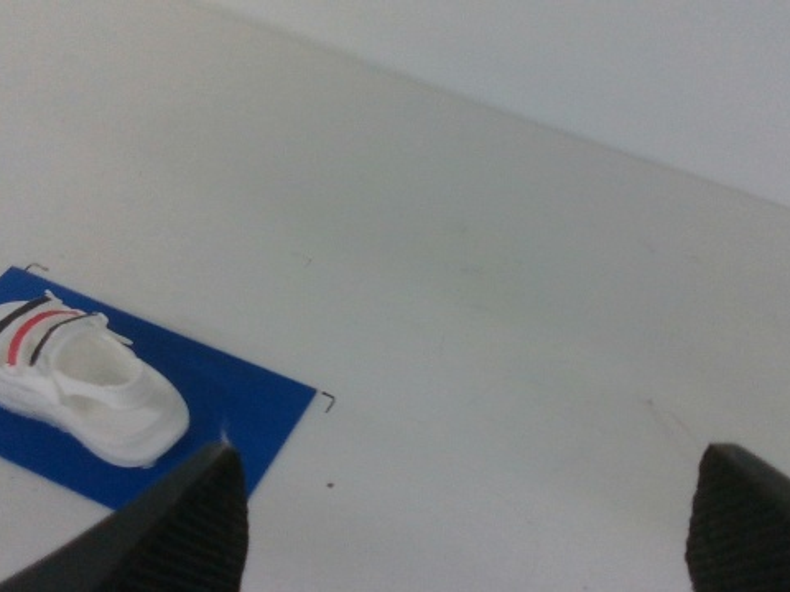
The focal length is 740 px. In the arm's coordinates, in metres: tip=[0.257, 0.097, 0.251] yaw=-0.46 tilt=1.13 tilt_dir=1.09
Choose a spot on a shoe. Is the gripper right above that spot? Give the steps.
Shoe: pixel (71, 379)
Where the gripper would land: below the picture
Error right in the picture ≈ -0.167 m
Error up in the picture ≈ 0.156 m
Picture right, in the arm's axes = (cos(yaw), sin(yaw)) = (cos(-0.46), sin(-0.46)) = (0.896, -0.444)
Picture up, in the arm's axes = (-sin(yaw), cos(yaw)) = (0.444, 0.896)
Move = error right × picture right + error up × picture up = -0.167 × (0.896, -0.444) + 0.156 × (0.444, 0.896) = (-0.080, 0.214) m
New position = tip + move = (0.257, 0.097) + (-0.080, 0.214) = (0.177, 0.311) m
Distance to move = √((-0.080)² + 0.214²) = 0.228 m
Lined up (within 0.02 m)? 0.228 ≥ 0.02, so no
